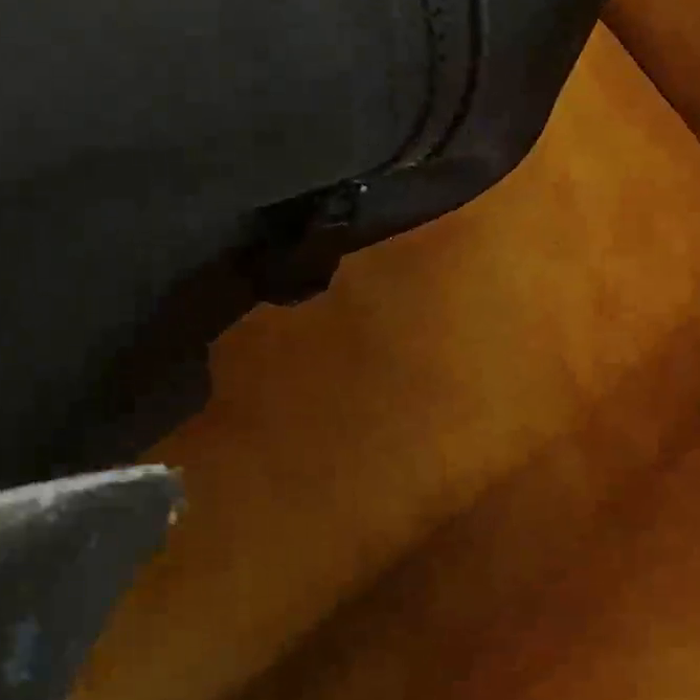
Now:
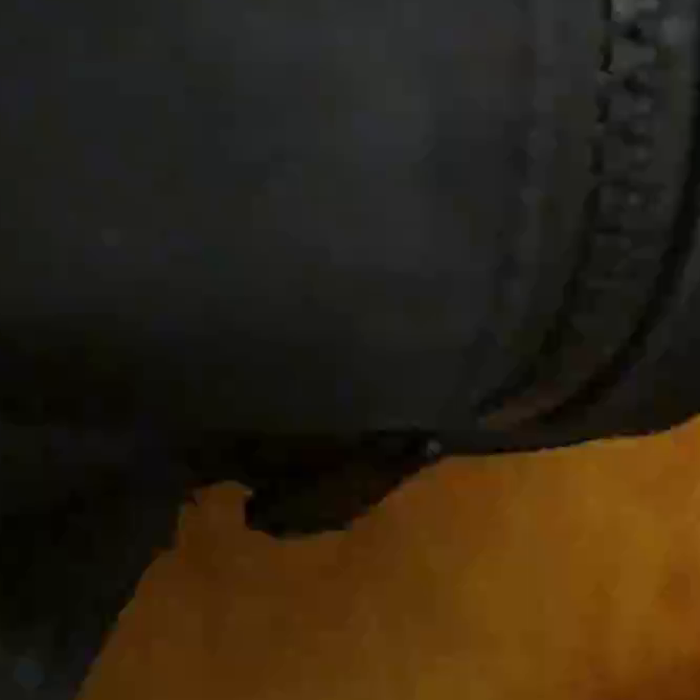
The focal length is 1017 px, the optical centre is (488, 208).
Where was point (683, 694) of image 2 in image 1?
[639, 386]
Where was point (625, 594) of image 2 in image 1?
[566, 329]
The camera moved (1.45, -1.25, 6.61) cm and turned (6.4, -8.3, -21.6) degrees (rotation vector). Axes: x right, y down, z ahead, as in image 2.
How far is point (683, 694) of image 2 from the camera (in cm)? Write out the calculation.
Same point in image 1: (639, 386)
Lens distortion: too large to triangulate
Depth by eye ≈ 30.6 cm
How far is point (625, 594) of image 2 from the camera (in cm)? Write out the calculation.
Same point in image 1: (566, 329)
Lens distortion: too large to triangulate
Depth by eye ≈ 30.5 cm
